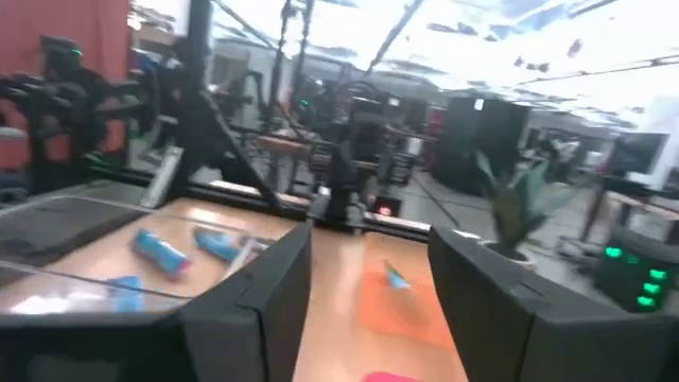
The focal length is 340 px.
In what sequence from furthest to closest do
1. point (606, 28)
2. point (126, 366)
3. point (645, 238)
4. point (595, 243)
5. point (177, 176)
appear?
point (606, 28) → point (595, 243) → point (645, 238) → point (177, 176) → point (126, 366)

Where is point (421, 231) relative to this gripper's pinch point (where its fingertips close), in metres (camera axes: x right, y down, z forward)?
(0.187, 0.075, 0.700)

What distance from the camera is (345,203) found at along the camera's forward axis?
77.8 centimetres

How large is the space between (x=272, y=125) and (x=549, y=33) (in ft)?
12.778

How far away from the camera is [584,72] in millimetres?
4028

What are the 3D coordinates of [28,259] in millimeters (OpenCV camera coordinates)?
(-381, 83, 419)

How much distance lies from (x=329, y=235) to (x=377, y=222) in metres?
0.134

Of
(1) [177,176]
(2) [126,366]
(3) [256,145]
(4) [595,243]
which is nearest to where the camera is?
(2) [126,366]

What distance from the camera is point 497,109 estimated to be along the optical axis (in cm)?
412.7

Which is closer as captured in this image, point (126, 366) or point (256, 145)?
point (126, 366)

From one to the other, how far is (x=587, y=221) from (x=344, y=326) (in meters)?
3.651

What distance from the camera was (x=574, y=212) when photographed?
378.3 cm

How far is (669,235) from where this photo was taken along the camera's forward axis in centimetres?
258.5

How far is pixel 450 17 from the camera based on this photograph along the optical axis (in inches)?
166.74

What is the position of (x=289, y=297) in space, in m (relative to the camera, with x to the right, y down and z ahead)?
(-0.011, 0.024, 0.077)

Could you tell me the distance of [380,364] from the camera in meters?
0.382

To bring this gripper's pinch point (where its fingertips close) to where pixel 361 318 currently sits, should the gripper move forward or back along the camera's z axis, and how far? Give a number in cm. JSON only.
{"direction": "forward", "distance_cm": 35.0}

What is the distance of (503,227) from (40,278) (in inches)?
26.60

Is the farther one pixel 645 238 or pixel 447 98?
pixel 447 98

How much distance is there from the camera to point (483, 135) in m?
4.211

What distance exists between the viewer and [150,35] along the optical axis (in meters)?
3.172

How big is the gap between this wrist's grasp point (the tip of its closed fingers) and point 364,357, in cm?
32.7

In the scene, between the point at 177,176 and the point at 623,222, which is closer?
the point at 177,176

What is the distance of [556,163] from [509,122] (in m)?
0.722

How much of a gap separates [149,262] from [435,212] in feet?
10.480

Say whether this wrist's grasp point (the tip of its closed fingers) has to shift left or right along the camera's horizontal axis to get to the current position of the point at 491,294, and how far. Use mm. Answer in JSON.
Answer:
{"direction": "right", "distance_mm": 22}

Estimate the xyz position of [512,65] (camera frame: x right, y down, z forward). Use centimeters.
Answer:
(217.7, -157.1, 423.6)
